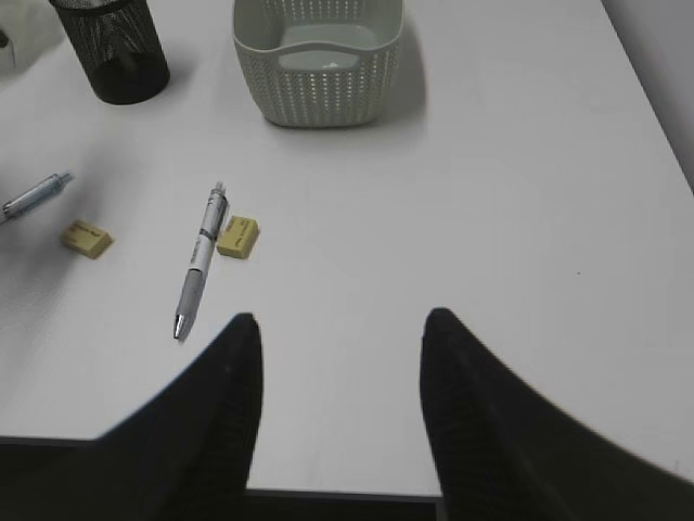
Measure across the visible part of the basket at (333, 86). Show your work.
Physical span ≈ 13.1 cm
Endpoints: (241, 64), (397, 64)
Span in pixels = 397 − 241 = 156 px
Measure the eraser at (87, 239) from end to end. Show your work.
Physical span ≈ 3.3 cm
Endpoints: (66, 229), (105, 248)
Span in pixels = √((105 − 66)² + (248 − 229)²) = 43 px
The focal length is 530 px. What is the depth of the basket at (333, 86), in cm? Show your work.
Distance = focal length × physical span / span in pixels = 530 × 13.1 / 156 = 44.5 cm
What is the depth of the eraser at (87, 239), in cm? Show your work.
Distance = focal length × physical span / span in pixels = 530 × 3.3 / 43 = 40.7 cm
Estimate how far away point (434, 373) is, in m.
0.107
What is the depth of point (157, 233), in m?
0.423
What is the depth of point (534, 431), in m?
0.074
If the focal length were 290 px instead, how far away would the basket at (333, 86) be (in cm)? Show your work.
Distance = focal length × physical span / span in pixels = 290 × 13.1 / 156 = 24.4 cm
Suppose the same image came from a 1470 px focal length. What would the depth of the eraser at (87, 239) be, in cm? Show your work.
Distance = focal length × physical span / span in pixels = 1470 × 3.3 / 43 = 112.8 cm
